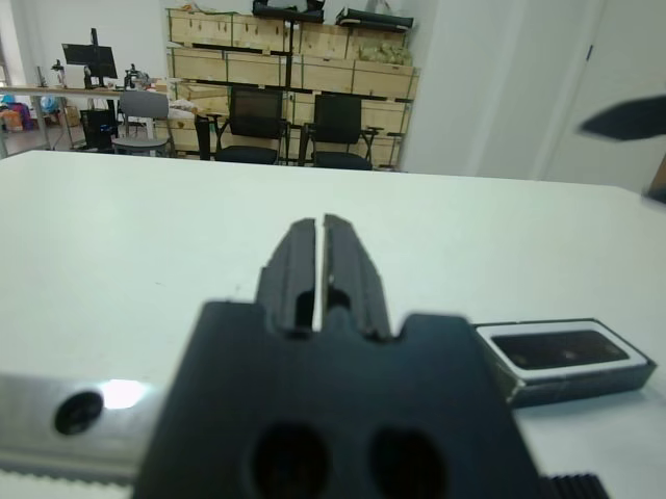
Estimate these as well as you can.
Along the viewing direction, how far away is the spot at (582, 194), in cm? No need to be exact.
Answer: 71 centimeters
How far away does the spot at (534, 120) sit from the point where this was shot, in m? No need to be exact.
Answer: 2.52 meters
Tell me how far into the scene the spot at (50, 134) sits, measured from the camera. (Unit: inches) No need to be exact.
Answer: 131 inches
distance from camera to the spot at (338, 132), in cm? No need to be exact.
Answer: 255 centimeters
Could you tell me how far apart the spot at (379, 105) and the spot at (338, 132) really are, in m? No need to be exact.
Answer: 0.47 meters
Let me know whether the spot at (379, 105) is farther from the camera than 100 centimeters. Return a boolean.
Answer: true
